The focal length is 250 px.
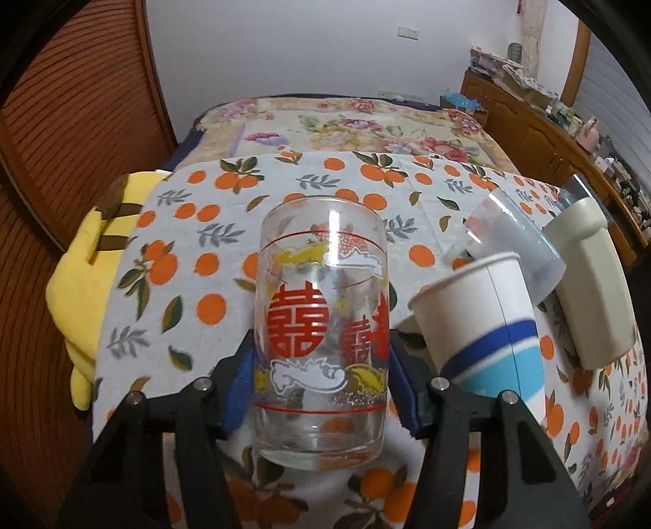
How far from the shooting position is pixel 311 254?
9.1 cm

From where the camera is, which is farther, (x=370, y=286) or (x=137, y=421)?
(x=370, y=286)

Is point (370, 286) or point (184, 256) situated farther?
point (184, 256)

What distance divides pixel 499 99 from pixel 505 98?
0.059m

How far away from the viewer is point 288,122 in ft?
2.731

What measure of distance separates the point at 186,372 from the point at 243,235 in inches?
4.12

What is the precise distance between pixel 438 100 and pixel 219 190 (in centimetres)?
235.0

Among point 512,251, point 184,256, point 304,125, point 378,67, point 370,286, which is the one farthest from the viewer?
point 378,67

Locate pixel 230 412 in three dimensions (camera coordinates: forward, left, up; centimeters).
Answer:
(6.7, 3.0, -4.5)

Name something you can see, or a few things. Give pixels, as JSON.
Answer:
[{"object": "clear red-printed glass cup", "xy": [322, 326]}]

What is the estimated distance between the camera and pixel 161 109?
2.303 feet

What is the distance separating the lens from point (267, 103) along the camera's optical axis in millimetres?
923

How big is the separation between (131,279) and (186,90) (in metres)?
2.002

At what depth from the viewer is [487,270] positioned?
9.3 centimetres

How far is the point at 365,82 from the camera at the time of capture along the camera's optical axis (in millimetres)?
1544

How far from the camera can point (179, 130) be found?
1.584 meters

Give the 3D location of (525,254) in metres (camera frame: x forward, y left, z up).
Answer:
(0.128, -0.137, 0.011)

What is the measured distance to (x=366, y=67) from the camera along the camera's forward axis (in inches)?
56.09
